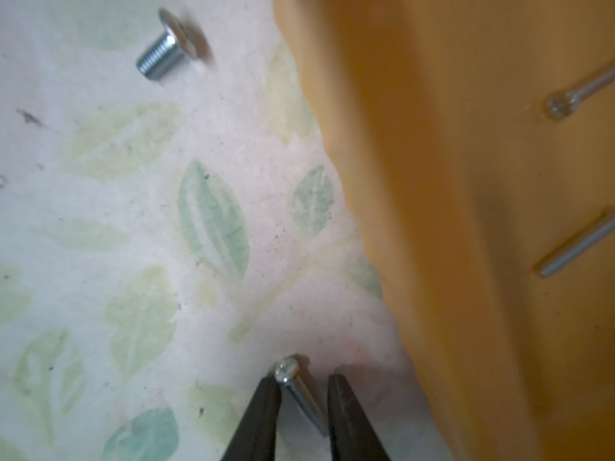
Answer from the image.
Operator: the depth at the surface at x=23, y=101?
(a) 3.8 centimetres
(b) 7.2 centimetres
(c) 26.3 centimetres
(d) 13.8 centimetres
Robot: (b) 7.2 centimetres
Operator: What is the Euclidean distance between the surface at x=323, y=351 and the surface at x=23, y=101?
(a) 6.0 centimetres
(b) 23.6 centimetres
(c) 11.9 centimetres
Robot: (c) 11.9 centimetres
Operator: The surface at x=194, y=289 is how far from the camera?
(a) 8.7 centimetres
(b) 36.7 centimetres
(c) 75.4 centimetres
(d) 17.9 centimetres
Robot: (a) 8.7 centimetres
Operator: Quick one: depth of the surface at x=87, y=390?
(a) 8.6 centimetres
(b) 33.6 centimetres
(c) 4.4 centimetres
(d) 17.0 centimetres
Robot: (a) 8.6 centimetres
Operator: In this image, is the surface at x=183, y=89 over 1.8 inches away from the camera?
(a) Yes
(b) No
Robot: (a) Yes
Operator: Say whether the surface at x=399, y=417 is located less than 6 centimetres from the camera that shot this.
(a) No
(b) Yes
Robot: (a) No
